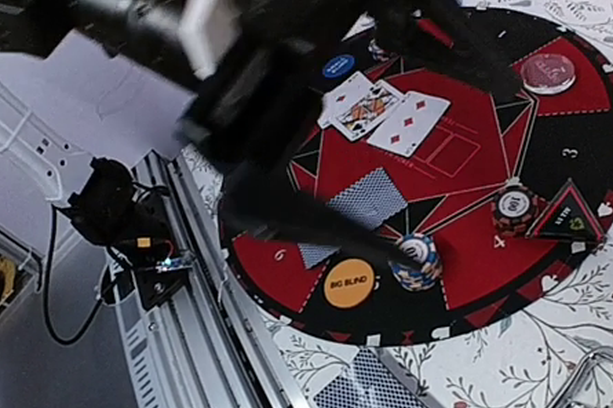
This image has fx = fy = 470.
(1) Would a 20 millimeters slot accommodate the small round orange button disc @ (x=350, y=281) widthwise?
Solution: no
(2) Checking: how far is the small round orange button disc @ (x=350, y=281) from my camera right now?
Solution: 42.2 centimeters
